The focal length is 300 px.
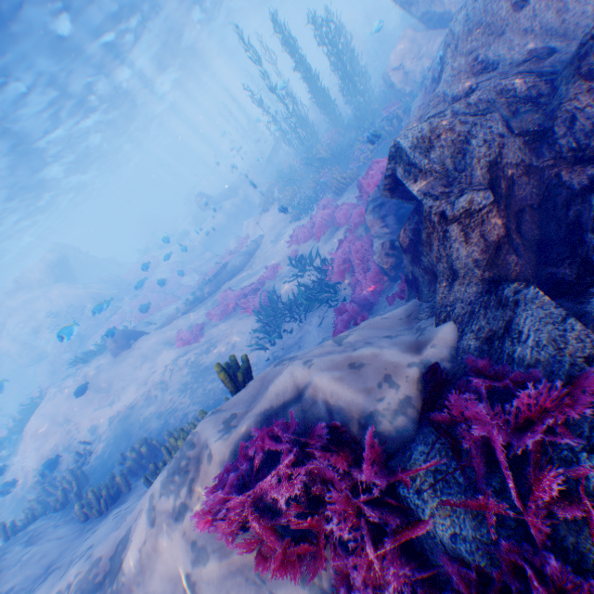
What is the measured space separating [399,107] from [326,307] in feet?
38.5

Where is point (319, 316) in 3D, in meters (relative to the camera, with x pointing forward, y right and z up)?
(9.90, 0.76, -0.67)

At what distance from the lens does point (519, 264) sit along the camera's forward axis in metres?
3.58

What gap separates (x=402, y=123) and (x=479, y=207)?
9.96 metres

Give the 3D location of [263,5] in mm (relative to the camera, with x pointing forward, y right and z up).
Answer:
(38062, -4342, 37408)

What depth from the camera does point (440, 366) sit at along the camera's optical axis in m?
3.23

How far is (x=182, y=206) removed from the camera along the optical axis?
237 feet

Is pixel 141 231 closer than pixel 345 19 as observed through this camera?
No

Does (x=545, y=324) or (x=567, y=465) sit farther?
(x=545, y=324)

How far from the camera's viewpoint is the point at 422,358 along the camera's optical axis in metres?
3.35

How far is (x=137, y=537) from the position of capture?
360 centimetres

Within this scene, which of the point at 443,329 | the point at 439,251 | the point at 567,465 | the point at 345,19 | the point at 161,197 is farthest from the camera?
the point at 161,197

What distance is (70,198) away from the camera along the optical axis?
3866cm

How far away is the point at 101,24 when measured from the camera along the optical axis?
1487 cm

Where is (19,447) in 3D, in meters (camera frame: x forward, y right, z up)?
(14.61, -13.63, -7.42)

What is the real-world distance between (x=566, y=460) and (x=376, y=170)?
8.40 metres

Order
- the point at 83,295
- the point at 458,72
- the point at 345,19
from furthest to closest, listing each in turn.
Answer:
1. the point at 345,19
2. the point at 83,295
3. the point at 458,72

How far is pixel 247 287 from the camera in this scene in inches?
568

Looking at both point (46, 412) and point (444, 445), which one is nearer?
point (444, 445)

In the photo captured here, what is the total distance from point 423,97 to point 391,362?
11119 millimetres

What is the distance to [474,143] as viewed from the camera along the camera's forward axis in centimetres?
391

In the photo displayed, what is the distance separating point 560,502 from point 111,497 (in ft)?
29.9

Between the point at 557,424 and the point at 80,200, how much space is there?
56.9 m
